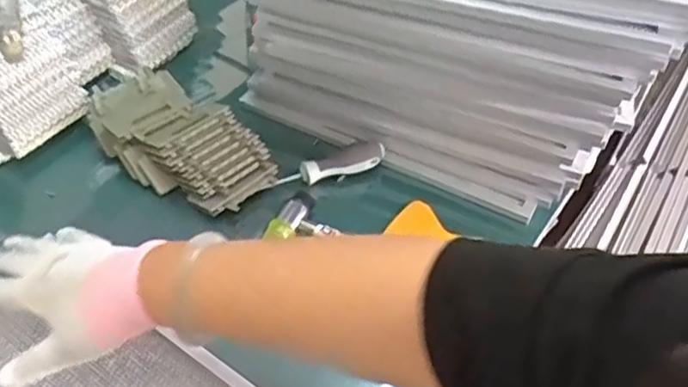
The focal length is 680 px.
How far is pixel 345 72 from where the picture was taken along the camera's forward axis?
2.162ft

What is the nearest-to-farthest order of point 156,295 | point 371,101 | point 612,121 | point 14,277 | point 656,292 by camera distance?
1. point 656,292
2. point 156,295
3. point 14,277
4. point 612,121
5. point 371,101

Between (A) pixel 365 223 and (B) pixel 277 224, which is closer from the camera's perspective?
(B) pixel 277 224

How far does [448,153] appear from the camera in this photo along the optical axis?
67.7 cm

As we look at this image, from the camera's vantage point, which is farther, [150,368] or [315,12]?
[315,12]

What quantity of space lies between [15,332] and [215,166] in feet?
0.721

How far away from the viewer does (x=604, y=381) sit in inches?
11.53

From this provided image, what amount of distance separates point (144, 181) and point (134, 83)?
12.6 centimetres

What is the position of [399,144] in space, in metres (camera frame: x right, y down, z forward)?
(0.057, -0.051, 0.700)

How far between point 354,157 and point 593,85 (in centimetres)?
26.8

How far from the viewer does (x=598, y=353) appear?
293 millimetres

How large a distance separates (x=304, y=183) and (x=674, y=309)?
442 mm

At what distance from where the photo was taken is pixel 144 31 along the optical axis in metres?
0.756

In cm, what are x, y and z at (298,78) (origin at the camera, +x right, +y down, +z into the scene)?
(-4.6, -11.8, 69.8)

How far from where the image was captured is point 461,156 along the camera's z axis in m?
0.672

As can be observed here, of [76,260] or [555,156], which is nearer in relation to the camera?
[76,260]

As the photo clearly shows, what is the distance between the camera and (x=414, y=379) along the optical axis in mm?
387

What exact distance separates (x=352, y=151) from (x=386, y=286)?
0.365m

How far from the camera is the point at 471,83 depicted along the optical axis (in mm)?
607

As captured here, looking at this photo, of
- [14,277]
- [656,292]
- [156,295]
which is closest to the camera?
[656,292]

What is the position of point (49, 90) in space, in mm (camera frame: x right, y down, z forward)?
(-291, -102, 674)

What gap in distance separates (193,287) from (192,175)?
23.5 centimetres

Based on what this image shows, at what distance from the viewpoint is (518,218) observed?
664mm
